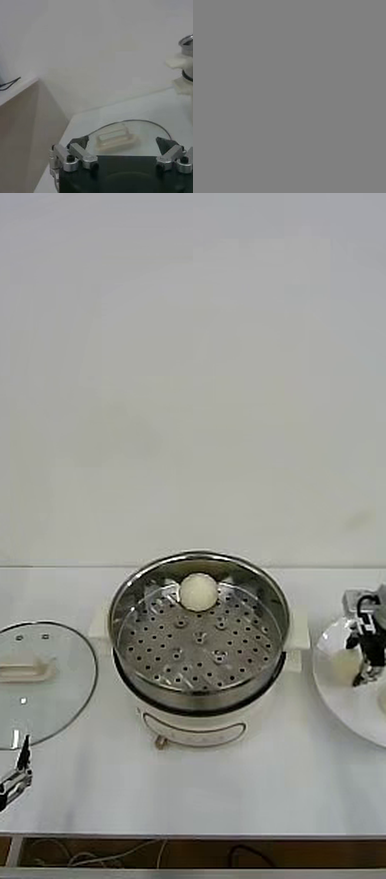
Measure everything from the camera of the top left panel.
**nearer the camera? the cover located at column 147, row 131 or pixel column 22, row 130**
cover located at column 147, row 131

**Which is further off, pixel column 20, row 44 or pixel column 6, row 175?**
pixel column 6, row 175

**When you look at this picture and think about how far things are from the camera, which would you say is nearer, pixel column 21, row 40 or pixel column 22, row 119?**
pixel column 21, row 40

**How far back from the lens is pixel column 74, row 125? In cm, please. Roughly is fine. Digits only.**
67

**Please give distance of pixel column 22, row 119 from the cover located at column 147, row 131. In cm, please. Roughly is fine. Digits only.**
59

